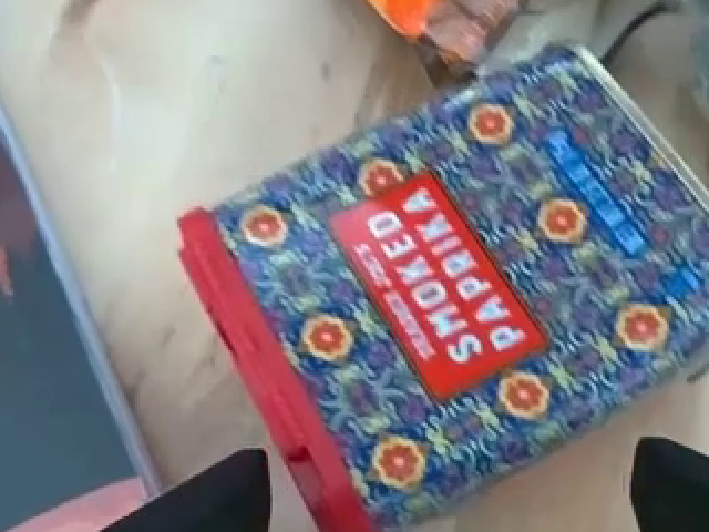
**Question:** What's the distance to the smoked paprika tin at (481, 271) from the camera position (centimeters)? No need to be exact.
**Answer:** 12 centimeters, roughly.

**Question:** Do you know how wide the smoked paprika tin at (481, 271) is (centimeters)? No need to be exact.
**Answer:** Just about 8 centimeters.

